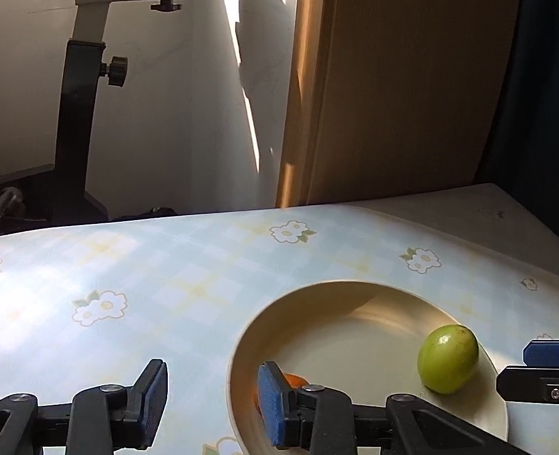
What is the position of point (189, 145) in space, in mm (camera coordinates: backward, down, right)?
(-957, -198, -210)

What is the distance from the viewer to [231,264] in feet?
1.097

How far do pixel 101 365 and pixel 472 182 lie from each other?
1.729 feet

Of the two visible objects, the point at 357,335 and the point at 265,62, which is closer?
the point at 357,335

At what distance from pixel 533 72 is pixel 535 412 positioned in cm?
42.4

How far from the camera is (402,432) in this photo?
0.079m

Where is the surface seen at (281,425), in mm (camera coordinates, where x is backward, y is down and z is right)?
(-97, 50, 2)

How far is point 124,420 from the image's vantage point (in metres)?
0.085

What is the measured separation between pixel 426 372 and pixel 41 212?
25.23 inches

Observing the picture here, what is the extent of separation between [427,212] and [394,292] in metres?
0.184

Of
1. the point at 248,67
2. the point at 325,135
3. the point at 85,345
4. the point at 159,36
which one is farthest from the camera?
the point at 159,36

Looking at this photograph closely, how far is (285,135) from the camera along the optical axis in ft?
1.492

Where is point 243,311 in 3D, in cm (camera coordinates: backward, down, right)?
(-29.3, 6.0, -2.6)

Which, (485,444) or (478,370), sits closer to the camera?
(485,444)

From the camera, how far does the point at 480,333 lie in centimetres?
30.1

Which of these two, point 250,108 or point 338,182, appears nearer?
point 338,182

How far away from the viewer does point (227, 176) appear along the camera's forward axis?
0.741m

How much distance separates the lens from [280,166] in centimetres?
50.0

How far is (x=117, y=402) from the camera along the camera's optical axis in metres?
0.090

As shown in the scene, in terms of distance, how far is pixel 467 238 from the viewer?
413 millimetres

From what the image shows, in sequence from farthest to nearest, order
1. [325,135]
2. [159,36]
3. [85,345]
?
[159,36]
[325,135]
[85,345]

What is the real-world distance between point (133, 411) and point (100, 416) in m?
0.013

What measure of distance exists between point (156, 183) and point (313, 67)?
680 millimetres
